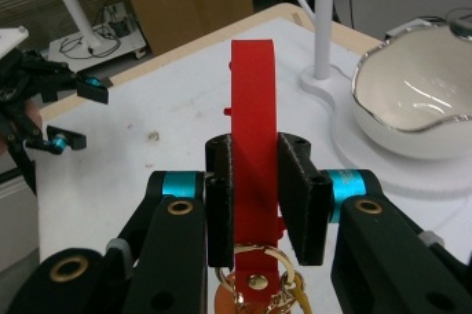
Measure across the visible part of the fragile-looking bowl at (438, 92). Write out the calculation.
True span ≈ 13.3 cm
Opposite edges: (434, 22), (434, 159)
Apparent span = 159 - 22 = 137 px
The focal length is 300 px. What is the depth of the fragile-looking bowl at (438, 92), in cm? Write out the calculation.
Distance from the camera = focal length · true span / apparent span = 300 · 13.3 / 137 = 29.1 cm
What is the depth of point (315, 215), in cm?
7.8
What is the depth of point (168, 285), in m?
0.048
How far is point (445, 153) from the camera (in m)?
0.260
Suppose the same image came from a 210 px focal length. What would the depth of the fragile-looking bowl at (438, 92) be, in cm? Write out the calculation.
Distance from the camera = focal length · true span / apparent span = 210 · 13.3 / 137 = 20.4 cm
